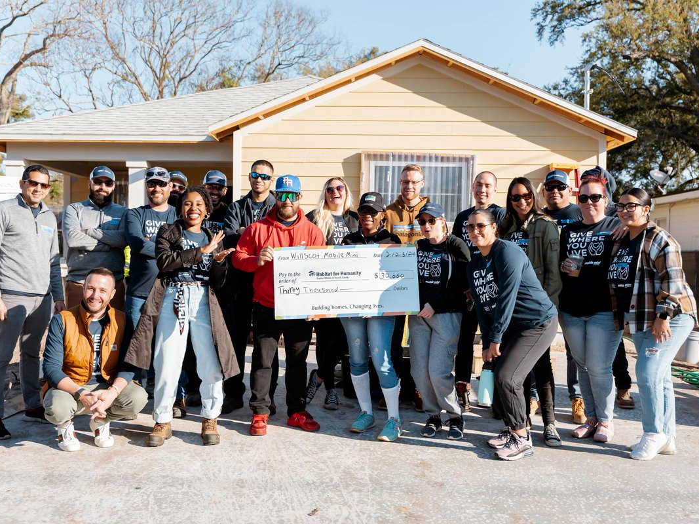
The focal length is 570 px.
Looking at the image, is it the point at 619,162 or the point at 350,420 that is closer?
the point at 350,420

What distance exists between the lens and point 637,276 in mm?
4210

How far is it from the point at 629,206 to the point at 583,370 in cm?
141

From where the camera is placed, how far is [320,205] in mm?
5190

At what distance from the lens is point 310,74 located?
32.7 meters

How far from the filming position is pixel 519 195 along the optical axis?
4.71 meters

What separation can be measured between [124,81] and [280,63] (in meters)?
8.43

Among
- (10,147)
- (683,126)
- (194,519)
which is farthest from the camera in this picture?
(683,126)

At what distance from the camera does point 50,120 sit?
10.9 meters

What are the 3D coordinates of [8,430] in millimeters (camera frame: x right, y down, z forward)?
(-2732, 1353, 4549)

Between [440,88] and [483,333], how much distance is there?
5.69 meters

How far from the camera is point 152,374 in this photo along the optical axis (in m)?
5.74

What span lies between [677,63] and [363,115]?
69.6ft

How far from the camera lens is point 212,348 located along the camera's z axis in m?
4.44

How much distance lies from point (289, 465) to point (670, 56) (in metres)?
26.2

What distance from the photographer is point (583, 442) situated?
4604mm

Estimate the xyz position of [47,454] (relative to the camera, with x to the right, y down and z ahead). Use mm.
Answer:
(-2179, 1392, 4094)

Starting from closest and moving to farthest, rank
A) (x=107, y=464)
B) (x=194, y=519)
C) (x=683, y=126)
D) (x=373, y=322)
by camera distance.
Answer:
(x=194, y=519), (x=107, y=464), (x=373, y=322), (x=683, y=126)

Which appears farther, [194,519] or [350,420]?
[350,420]

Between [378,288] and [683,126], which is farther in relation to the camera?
[683,126]

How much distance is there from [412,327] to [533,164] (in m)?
5.19

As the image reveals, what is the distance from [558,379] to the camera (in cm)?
692

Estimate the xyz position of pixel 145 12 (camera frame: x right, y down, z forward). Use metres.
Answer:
(-10.38, -12.71, 28.95)
